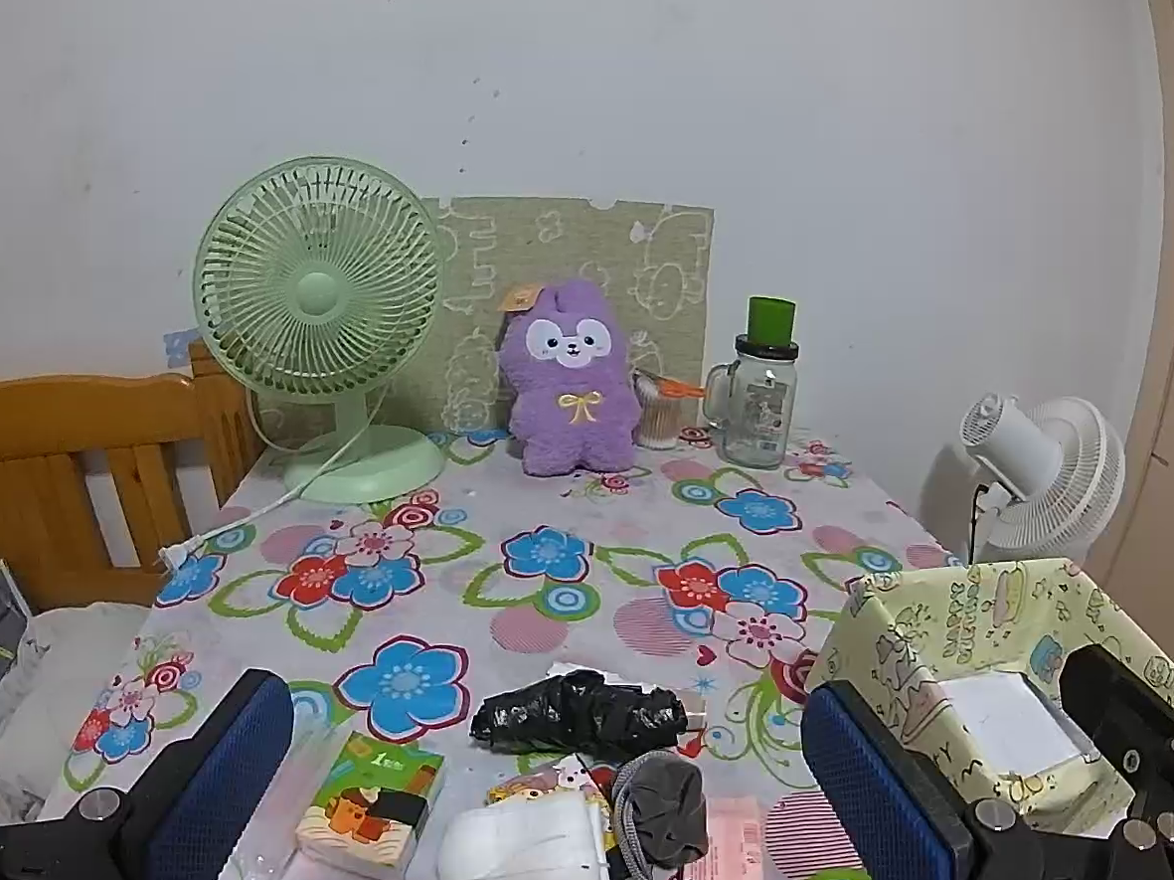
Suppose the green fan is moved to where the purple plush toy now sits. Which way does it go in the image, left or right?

right

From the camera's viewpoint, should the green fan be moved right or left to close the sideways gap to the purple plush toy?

right

